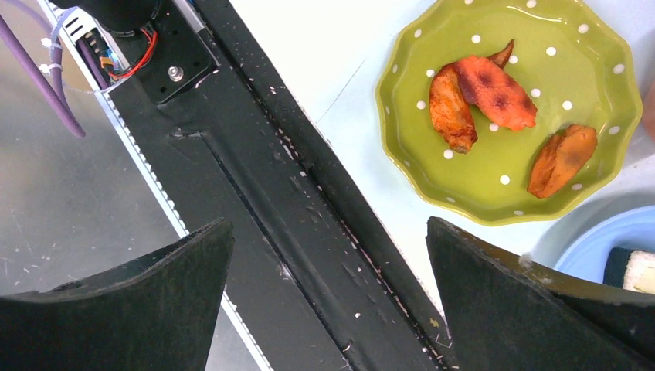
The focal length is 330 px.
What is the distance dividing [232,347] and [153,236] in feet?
0.407

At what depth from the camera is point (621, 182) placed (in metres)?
0.264

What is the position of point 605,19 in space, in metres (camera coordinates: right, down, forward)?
(0.231, -0.140, 0.276)

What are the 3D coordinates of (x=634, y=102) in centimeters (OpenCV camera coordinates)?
(22.7, -6.3, 24.5)

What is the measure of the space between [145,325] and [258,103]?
25.7 centimetres

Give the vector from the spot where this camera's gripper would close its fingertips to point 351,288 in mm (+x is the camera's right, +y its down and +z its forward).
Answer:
(19, 69, 133)

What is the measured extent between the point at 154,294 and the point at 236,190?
0.223 m

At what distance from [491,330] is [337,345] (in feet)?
0.698

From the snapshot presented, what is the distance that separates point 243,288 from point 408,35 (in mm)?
257

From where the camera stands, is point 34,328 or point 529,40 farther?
point 529,40

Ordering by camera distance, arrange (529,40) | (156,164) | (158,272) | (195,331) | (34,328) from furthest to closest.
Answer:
(156,164)
(529,40)
(195,331)
(158,272)
(34,328)

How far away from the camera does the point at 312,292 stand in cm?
28.5

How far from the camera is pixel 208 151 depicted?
0.307m

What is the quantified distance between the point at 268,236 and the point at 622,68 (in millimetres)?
312

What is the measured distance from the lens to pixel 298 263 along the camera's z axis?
289 mm

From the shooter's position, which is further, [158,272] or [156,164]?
[156,164]

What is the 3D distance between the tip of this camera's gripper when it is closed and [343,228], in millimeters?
142

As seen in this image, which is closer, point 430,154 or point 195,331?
point 195,331

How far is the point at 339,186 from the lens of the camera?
296 mm

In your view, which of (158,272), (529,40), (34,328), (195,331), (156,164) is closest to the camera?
(34,328)

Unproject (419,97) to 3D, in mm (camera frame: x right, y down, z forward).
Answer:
(75, -76, 281)

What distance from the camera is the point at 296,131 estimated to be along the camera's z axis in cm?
30.4

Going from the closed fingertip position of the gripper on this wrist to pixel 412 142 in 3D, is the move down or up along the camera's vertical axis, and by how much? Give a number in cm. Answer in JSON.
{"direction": "up", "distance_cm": 5.4}

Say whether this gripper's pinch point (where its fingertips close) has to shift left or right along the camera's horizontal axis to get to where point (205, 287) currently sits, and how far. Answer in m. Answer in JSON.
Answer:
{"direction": "left", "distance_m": 0.043}

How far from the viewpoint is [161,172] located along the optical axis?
310 mm

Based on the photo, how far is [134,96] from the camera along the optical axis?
0.321m

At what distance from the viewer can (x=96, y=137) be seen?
32.4cm
